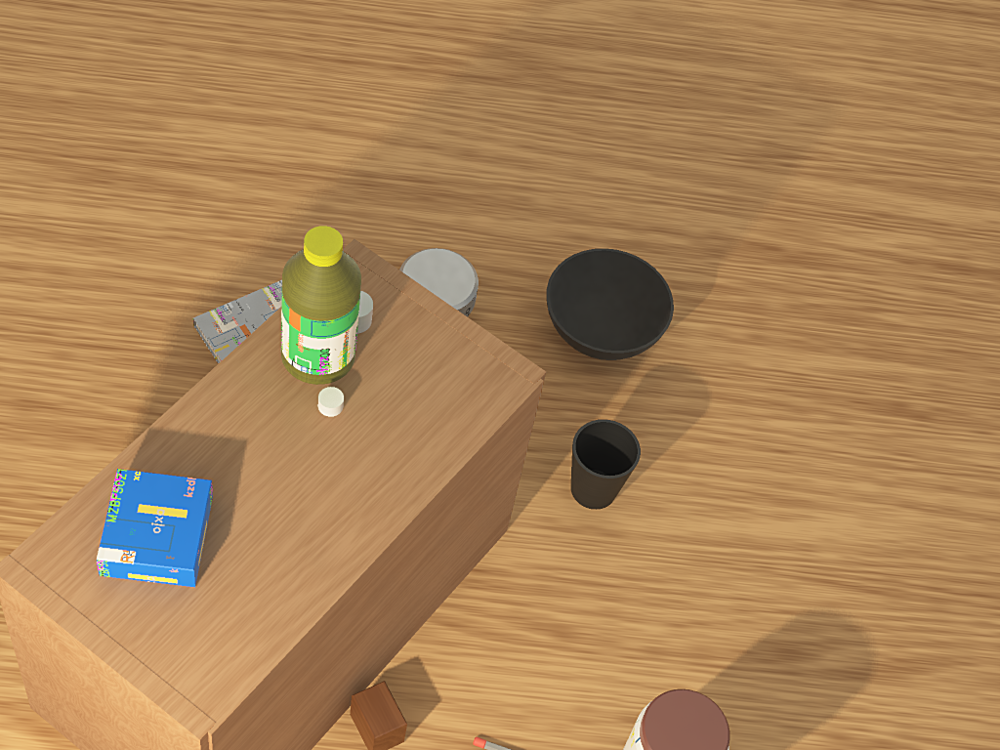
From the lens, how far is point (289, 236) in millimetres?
1874

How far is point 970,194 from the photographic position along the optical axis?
79.55 inches

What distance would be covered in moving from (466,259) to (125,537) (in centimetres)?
62.9

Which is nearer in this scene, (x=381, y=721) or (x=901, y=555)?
(x=381, y=721)

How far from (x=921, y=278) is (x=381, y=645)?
783 millimetres

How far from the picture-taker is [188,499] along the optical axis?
134.6 centimetres

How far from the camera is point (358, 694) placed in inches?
60.77

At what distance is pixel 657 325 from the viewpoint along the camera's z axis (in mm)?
1829

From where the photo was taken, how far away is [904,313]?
75.26 inches

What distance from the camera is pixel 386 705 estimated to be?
1541 mm

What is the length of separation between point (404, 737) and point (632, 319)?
0.538 meters

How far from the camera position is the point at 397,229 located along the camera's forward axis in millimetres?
1896

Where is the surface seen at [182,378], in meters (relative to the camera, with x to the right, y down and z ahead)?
(-0.323, 0.003, 1.759)

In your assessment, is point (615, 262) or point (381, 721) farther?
point (615, 262)

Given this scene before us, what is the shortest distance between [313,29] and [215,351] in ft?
1.578

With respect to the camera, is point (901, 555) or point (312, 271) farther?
point (901, 555)

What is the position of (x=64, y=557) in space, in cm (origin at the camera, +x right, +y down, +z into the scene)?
(-33.7, 14.1, 133.9)
